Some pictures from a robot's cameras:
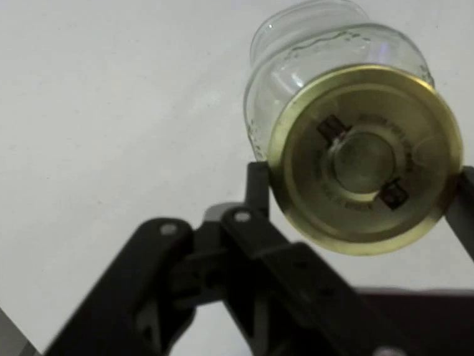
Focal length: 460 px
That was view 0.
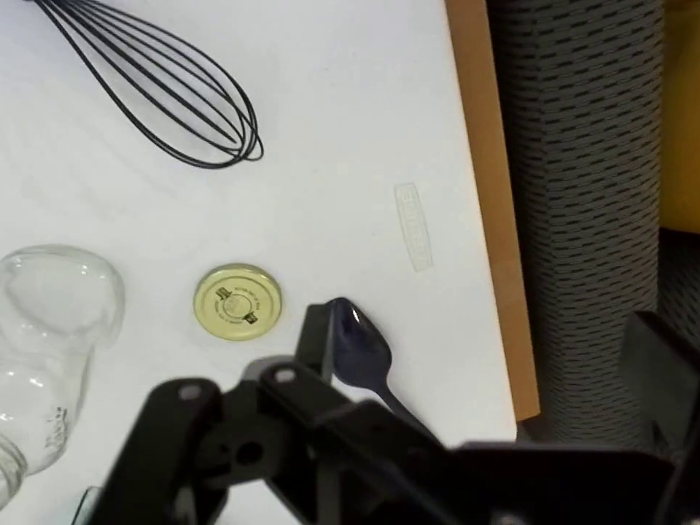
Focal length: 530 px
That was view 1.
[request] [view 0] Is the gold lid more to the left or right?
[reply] right
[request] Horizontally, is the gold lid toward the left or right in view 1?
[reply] left
